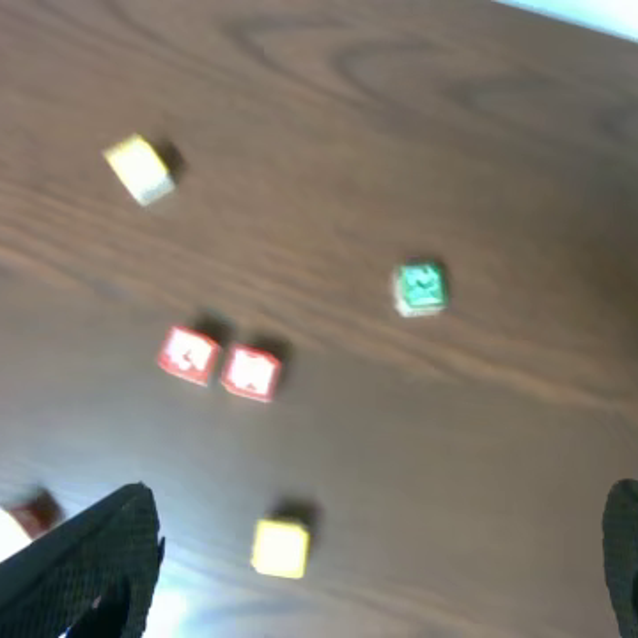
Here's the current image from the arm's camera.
Compute the distance from the fingertips to the green block. Answer in cm. Use a full sentence. -> The distance separating the green block from the fingertips is 34.2 cm.
